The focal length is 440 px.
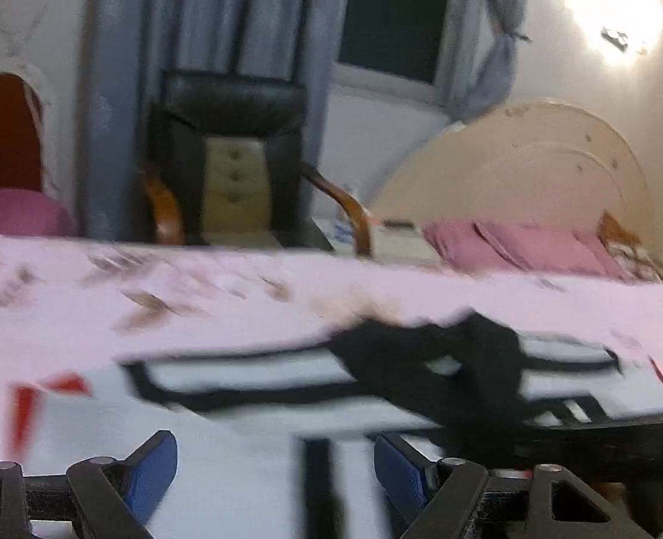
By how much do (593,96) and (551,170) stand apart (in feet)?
1.488

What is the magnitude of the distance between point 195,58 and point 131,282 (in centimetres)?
111.6

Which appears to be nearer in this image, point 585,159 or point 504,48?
point 504,48

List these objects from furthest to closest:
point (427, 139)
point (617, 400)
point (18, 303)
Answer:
1. point (427, 139)
2. point (617, 400)
3. point (18, 303)

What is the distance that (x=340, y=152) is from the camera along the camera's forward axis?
1567 millimetres

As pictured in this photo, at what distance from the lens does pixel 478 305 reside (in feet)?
1.290

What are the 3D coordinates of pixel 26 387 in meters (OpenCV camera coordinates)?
(-0.158, 0.057, 0.188)

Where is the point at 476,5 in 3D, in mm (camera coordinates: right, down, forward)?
(579, -1035, 1446)

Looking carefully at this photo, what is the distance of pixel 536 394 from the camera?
0.289 m

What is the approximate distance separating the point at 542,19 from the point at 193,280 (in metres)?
1.855

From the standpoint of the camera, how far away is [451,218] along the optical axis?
173.5cm

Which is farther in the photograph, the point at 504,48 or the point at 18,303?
the point at 504,48

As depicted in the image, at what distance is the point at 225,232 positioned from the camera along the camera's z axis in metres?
1.209

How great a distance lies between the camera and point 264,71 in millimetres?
1262

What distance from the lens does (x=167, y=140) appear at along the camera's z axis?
1.088m

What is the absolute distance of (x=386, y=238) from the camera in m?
1.558

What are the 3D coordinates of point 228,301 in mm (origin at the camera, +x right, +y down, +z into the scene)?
(-72, 22, 310)

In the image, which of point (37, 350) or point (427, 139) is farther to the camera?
point (427, 139)

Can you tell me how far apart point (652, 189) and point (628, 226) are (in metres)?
0.306

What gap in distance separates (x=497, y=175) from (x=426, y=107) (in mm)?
396

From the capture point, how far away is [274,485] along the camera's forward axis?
0.595ft

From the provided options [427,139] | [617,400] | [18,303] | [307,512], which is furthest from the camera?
[427,139]

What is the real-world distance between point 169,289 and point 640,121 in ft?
8.106
